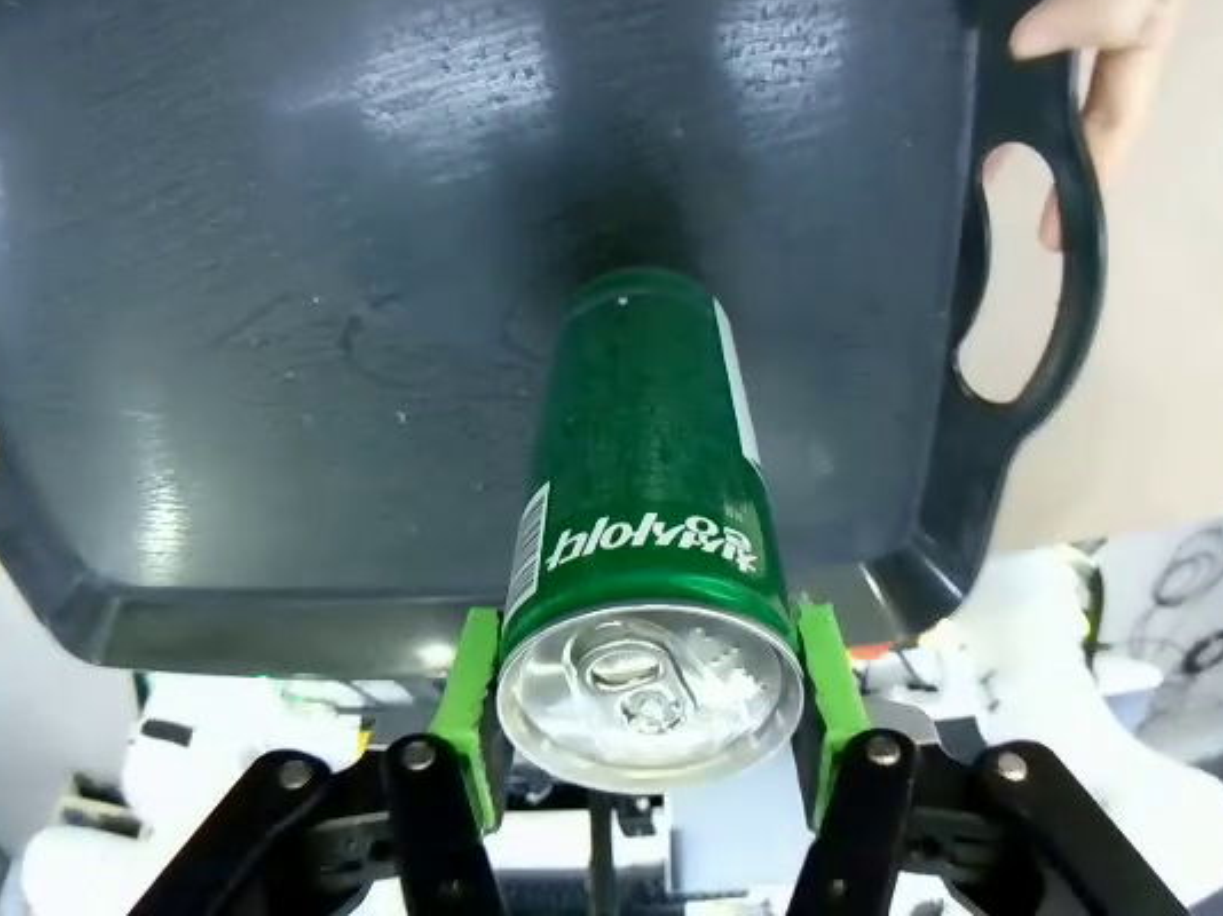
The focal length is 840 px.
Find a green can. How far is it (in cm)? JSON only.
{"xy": [651, 674], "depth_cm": 11.7}
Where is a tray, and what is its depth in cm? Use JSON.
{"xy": [310, 101], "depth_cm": 23.1}
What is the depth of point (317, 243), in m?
0.26
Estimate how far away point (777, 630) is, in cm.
11.5
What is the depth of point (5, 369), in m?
0.26
